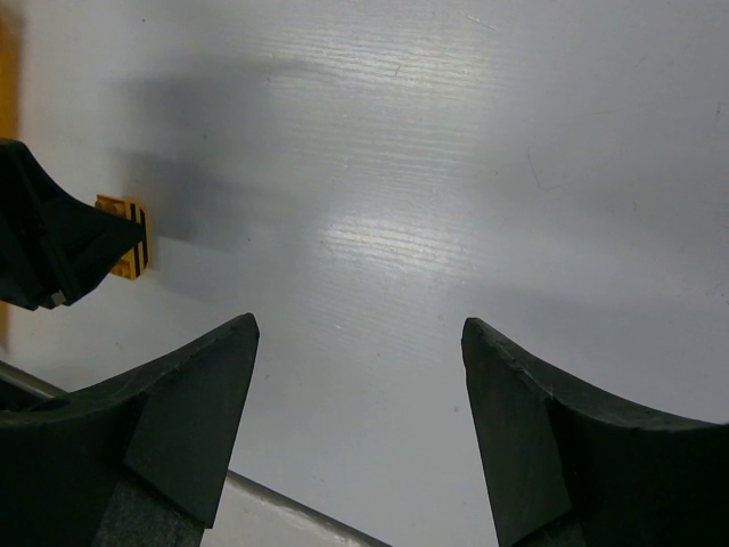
**Question:** Tell me the distance between the camera and the spot at 394,527.
**Answer:** 33.2 cm

**Question:** What's the camera's distance to the spot at 142,494?
**Answer:** 7.9 cm

**Question:** Who's closer to the camera, the spot at 177,147 or the spot at 19,229?
**Answer:** The spot at 19,229

